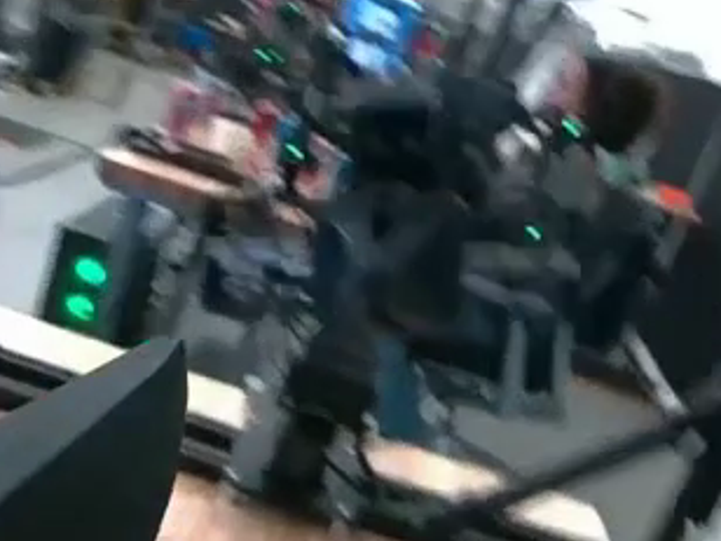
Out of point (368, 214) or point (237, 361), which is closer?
point (368, 214)

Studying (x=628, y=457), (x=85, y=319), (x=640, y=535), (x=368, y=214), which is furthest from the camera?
(x=85, y=319)

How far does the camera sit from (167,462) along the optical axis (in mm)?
103

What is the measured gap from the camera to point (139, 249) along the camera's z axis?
79.58 inches

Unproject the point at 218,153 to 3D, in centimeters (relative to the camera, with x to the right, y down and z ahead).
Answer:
(-37.6, -31.3, 202.1)

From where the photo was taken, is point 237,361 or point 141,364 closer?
point 141,364

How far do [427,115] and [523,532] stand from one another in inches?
21.93

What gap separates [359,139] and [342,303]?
8.6 centimetres

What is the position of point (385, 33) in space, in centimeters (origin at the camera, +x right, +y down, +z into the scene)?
(10.0, -95.0, 301.1)

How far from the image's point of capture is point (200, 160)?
195.7cm

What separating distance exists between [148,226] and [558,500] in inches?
55.24

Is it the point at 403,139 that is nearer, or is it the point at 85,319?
the point at 403,139

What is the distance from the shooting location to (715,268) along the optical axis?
3.857 meters

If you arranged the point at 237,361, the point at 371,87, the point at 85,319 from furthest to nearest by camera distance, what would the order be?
the point at 237,361, the point at 85,319, the point at 371,87

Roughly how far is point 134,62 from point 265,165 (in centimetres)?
345.7

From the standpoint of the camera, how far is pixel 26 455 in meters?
0.072

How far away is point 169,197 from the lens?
179.7cm

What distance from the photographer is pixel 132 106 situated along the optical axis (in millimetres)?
4993

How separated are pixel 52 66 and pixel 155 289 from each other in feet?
9.930

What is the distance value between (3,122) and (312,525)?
13.840 feet

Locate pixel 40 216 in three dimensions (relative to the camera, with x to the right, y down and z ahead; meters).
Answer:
(-1.368, -0.233, 3.271)

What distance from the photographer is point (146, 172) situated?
180.6 centimetres

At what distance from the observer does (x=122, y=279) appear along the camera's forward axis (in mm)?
2025
